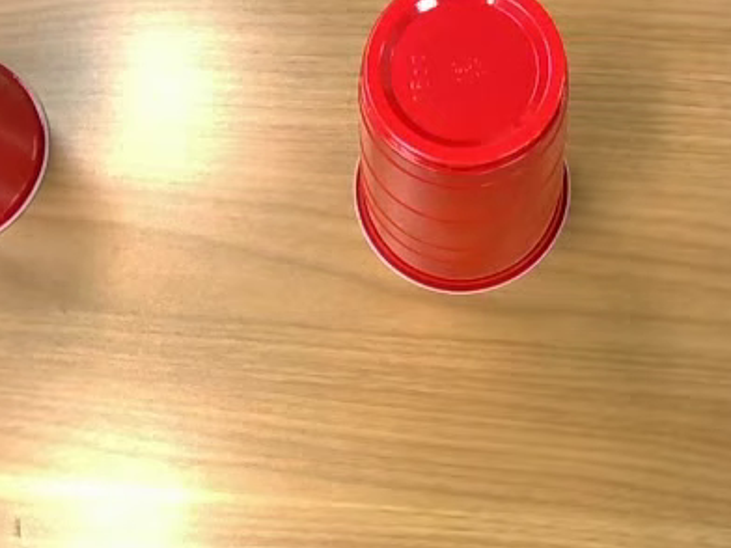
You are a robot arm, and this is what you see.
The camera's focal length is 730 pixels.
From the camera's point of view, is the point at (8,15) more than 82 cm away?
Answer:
No.
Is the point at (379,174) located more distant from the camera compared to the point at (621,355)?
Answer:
No.
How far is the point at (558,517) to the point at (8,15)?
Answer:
34.8 cm.
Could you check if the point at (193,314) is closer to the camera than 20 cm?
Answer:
No.
